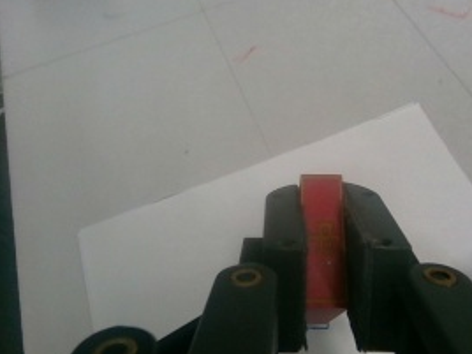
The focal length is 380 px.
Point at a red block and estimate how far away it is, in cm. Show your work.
Position in the image: (319, 187)
Edges: (320, 174), (326, 322)
Span in the image = √((326 − 320)² + (322 − 174)²) = 148 px
Actual span ≈ 3.9 cm
Depth = focal length × actual span / span in the image = 380 × 3.9 / 148 = 10.0 cm
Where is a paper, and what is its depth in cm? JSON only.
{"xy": [157, 252], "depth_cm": 14.4}
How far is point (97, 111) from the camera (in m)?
0.176
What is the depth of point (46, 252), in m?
0.148
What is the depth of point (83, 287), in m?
0.141
